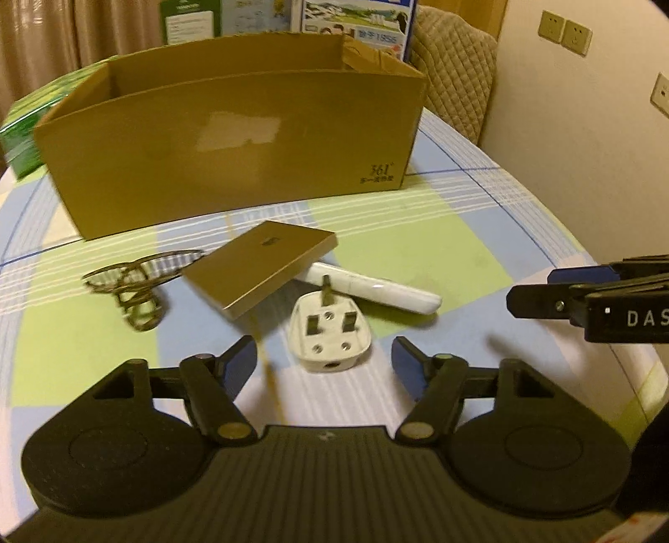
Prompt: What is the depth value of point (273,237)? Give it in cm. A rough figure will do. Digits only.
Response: 22

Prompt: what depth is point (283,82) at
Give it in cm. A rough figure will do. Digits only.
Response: 19

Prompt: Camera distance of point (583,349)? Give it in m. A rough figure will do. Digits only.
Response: 0.20

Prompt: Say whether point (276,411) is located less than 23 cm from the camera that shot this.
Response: Yes

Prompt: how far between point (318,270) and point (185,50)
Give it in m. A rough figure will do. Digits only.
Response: 0.34

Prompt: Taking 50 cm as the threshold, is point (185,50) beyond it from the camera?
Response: No

